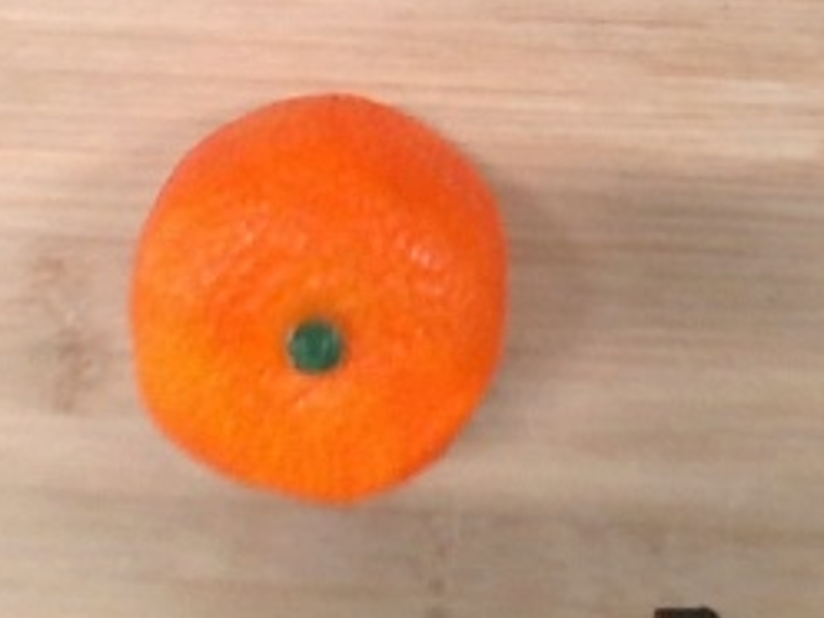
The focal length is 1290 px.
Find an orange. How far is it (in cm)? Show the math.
Location: (317, 297)
Edge pixels: (318, 94), (318, 500)
Apparent size = 500 - 94 = 406 px
Physical size ≈ 6.9 cm
Distance from the camera = focal length * physical size / apparent size = 1290 * 6.9 / 406 = 21.9 cm
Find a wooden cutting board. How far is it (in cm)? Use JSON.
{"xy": [785, 64], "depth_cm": 24.0}
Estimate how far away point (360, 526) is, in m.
0.271
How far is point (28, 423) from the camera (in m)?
0.267
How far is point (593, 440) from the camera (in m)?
0.263
